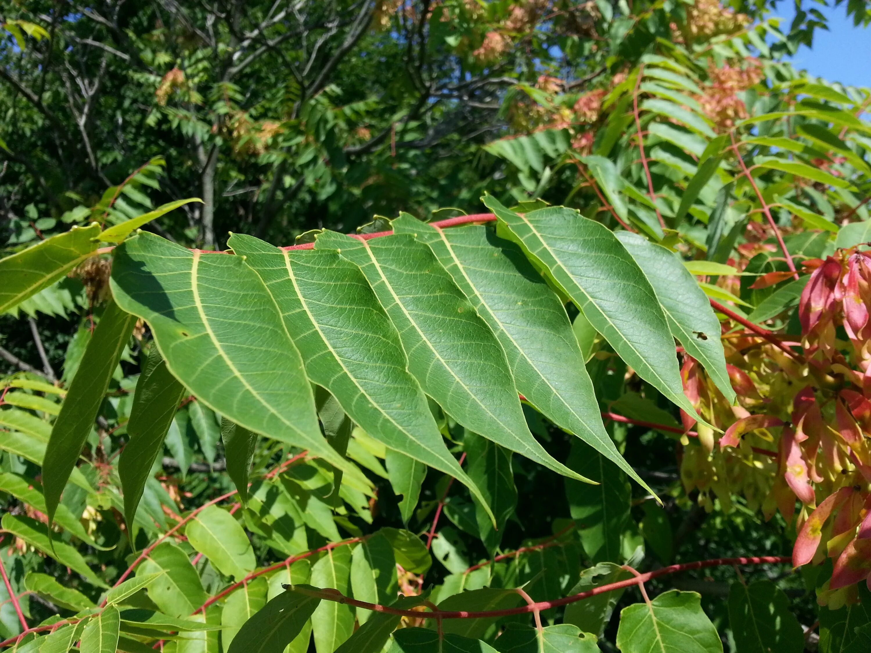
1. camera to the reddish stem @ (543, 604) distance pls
Maybe 330 mm.
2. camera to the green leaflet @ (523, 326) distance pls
Maybe 287 mm.
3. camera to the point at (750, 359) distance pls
Maybe 420 mm.
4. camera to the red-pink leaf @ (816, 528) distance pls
Maybe 328 mm.
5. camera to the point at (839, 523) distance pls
Maybe 325 mm.
